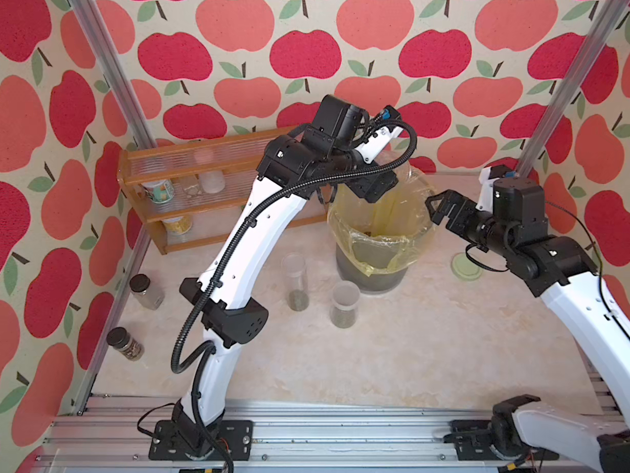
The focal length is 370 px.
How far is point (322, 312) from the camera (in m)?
0.930
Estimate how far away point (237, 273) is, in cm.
49.4
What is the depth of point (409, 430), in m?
0.776
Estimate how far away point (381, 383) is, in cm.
83.0
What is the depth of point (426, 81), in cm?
103.3
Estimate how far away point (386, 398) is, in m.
0.806
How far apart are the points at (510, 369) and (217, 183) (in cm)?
82.4
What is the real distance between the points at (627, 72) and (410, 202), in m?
0.570
